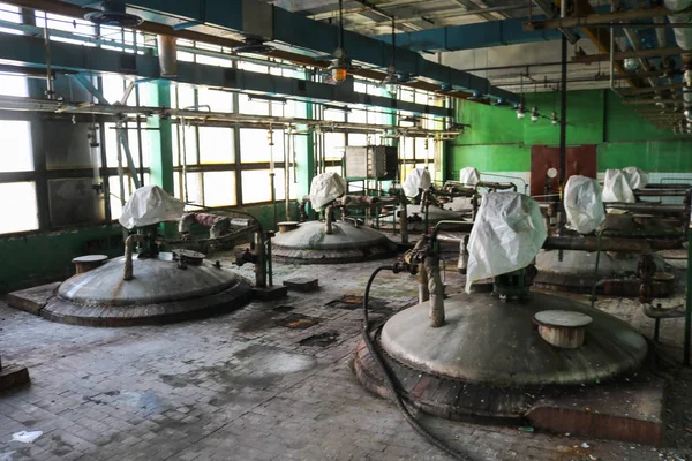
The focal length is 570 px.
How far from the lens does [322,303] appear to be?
30.0 feet

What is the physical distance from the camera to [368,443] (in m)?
4.54

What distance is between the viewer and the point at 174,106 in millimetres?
13547

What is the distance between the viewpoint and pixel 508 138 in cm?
2647

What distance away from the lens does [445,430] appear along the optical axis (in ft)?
15.4

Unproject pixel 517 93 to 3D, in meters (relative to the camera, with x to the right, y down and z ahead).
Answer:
(7.09, -5.66, 23.69)

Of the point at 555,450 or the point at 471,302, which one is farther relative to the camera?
the point at 471,302

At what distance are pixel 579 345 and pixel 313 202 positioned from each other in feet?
28.4

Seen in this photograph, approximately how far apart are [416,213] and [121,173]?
9.07 metres

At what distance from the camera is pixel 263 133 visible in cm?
1653

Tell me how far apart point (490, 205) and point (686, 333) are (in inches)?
97.2

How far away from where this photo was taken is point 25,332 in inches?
305

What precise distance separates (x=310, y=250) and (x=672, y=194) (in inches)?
290

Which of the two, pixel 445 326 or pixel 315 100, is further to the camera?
pixel 315 100

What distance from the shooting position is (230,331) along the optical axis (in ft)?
25.3

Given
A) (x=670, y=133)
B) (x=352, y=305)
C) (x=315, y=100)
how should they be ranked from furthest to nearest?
1. (x=670, y=133)
2. (x=315, y=100)
3. (x=352, y=305)

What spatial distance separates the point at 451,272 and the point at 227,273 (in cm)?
449

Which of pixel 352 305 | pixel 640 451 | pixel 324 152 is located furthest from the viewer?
pixel 324 152

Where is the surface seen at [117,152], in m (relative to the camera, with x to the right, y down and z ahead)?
(-4.58, -1.56, 11.46)

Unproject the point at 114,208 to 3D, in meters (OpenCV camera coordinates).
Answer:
(-4.88, -0.47, 12.08)

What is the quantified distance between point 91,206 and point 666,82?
40.4ft

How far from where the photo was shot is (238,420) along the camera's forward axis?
5.03 metres

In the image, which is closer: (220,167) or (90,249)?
(90,249)
